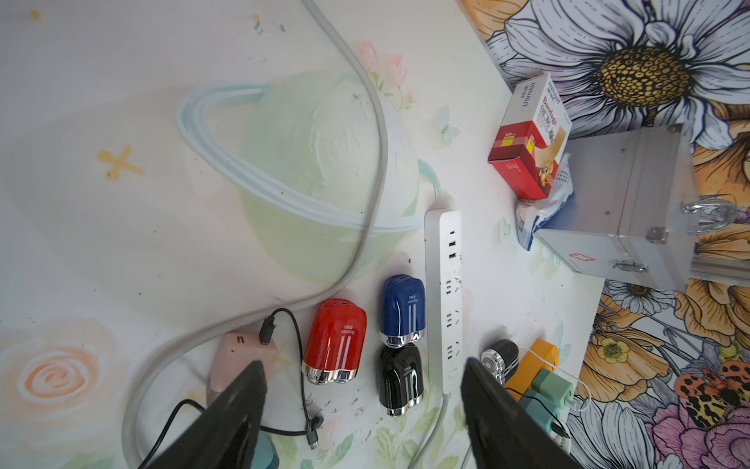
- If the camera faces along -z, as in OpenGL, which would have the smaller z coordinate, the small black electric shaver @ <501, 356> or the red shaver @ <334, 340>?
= the small black electric shaver
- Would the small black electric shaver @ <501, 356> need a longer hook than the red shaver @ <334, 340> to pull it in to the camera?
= yes
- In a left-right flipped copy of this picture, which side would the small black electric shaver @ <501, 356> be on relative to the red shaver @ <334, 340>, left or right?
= left
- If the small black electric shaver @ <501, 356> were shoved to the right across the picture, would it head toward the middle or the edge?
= the edge
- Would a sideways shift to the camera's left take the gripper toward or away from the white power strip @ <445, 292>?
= away from
